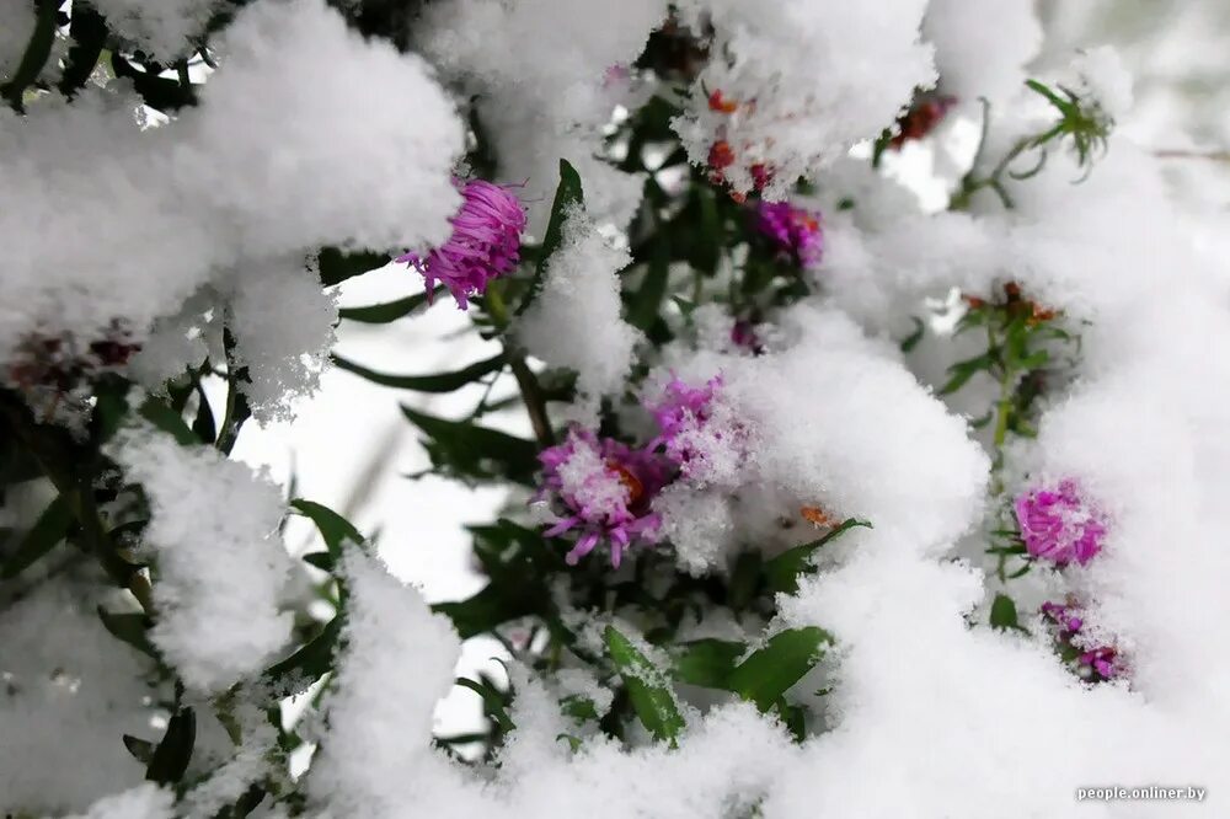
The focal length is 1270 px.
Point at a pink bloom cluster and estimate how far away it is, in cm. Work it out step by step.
Pixel: (624, 475)
Edges: (547, 536), (720, 386)
Apparent size = √((720 - 547)² + (536 - 386)²) = 229 px
Actual size ≈ 4.9 cm
Distance from the camera = focal length × actual size / apparent size = 1270 × 4.9 / 229 = 27.2 cm
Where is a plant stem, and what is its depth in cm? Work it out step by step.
Pixel: (520, 369)
Edges: (488, 285), (550, 445)
Apparent size = √((550 - 488)² + (445 - 285)²) = 172 px
Actual size ≈ 4.0 cm
Distance from the camera = focal length × actual size / apparent size = 1270 × 4.0 / 172 = 29.5 cm
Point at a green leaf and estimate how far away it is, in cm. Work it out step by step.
Pixel: (426, 379)
Edges: (335, 364), (503, 367)
Apparent size = √((503 - 335)² + (367 - 364)²) = 168 px
Actual size ≈ 3.9 cm
Distance from the camera = focal length × actual size / apparent size = 1270 × 3.9 / 168 = 29.5 cm
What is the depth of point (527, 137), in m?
0.271
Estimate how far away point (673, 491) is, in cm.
27.3
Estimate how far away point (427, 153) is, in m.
0.215
